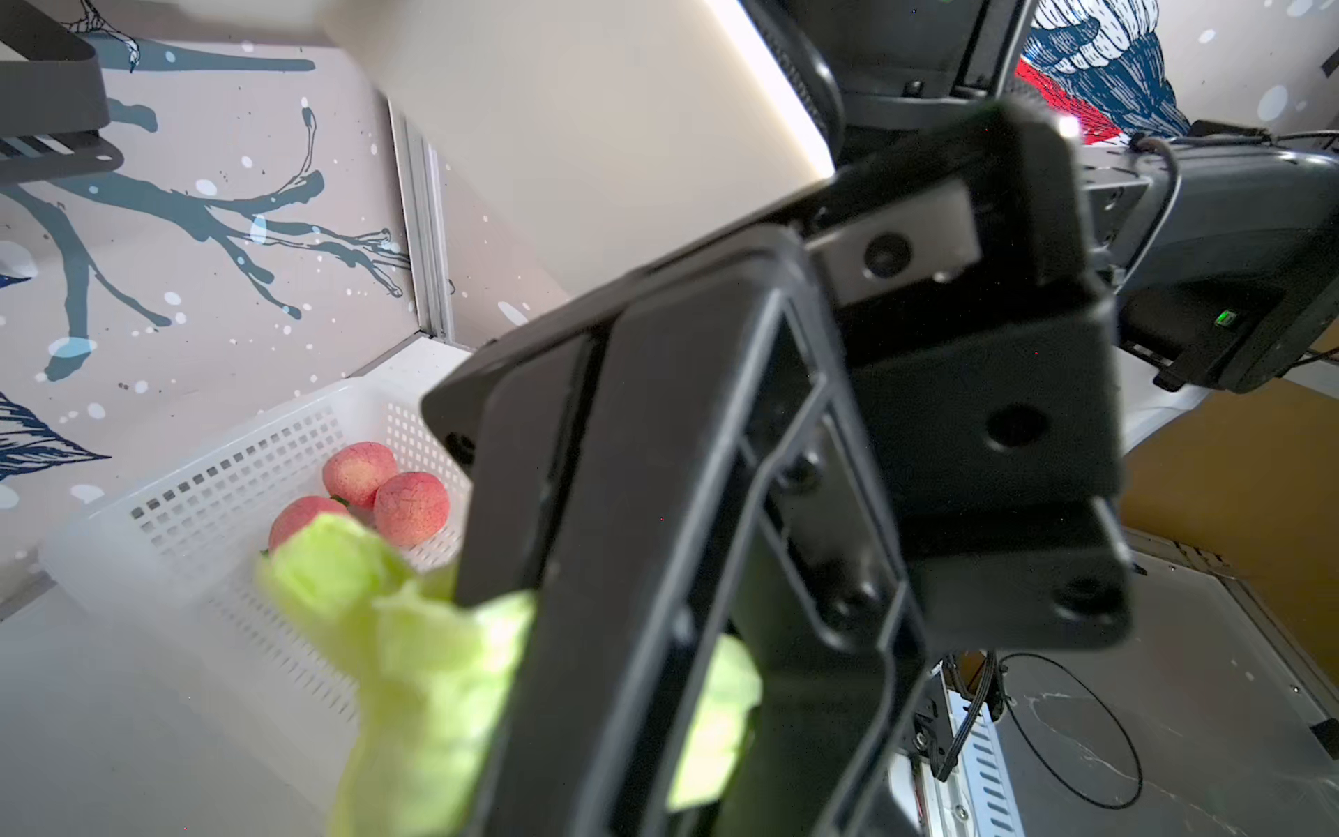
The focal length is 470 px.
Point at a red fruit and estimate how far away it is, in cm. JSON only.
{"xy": [411, 510], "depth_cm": 45.1}
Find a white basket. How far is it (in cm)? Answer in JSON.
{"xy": [155, 559], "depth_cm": 38.1}
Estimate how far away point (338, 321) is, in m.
0.683
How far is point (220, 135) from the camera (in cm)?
48.9
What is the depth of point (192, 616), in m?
0.394
